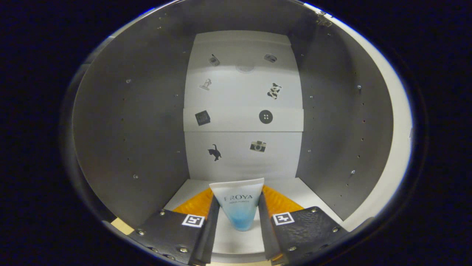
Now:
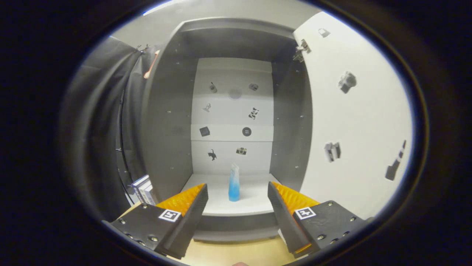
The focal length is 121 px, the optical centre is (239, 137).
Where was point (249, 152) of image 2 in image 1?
[269, 147]
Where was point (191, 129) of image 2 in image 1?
[183, 116]
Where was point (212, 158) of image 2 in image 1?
[215, 157]
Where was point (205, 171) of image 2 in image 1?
[206, 176]
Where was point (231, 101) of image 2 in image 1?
[241, 74]
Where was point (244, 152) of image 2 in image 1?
[262, 148]
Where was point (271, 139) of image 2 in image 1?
[301, 128]
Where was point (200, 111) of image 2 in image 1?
[196, 90]
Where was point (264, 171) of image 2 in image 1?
[289, 175]
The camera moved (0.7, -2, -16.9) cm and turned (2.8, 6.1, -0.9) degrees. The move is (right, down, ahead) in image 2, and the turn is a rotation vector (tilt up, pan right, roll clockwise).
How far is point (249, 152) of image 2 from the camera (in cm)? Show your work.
Match in image 1: (269, 147)
Lens distortion: small
Without the rotation = (269, 147) rotated by (-2.8, -6.1, 0.9) degrees = (256, 153)
Parallax in x = 256 - 249 = 7 px, too small to triangulate
Depth by eye ≈ 51.3 cm
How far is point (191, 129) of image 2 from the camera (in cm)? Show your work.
Match in image 1: (183, 116)
Lens distortion: too large to triangulate
Depth by eye ≈ 47.7 cm
